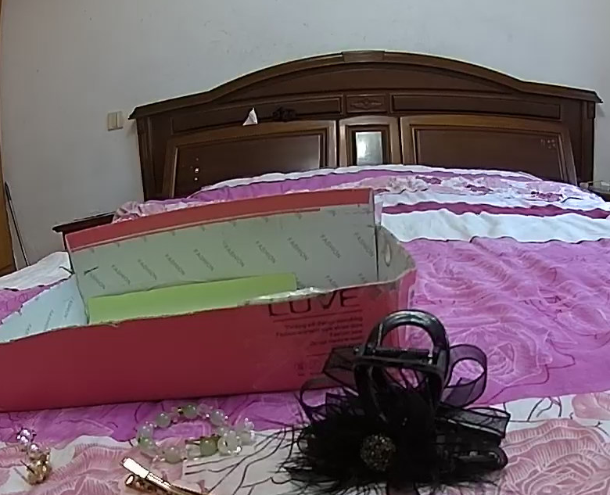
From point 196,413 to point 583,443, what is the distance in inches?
7.11

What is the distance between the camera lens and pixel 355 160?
196.0 cm

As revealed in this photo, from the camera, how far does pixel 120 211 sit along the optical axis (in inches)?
64.32

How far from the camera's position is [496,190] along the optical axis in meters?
1.39

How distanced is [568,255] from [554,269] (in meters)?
0.11

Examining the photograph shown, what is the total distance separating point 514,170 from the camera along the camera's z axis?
185.7 cm

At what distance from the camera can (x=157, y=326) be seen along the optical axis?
230 mm

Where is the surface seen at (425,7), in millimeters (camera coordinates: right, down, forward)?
(476, -1116, 1930)

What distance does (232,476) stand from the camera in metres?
0.17

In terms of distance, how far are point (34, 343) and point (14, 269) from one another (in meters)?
2.48

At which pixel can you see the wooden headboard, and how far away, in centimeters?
(366,116), 199.2 centimeters

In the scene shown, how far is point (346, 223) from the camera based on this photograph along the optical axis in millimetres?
371

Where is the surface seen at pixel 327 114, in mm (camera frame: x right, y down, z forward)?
(80, -579, 2024)

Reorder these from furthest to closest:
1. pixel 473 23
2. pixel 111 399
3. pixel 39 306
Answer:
1. pixel 473 23
2. pixel 39 306
3. pixel 111 399

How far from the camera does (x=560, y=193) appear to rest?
4.395ft

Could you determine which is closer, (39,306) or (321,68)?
(39,306)

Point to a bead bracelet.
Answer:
(194, 436)

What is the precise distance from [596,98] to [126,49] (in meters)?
2.15

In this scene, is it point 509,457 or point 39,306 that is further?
point 39,306
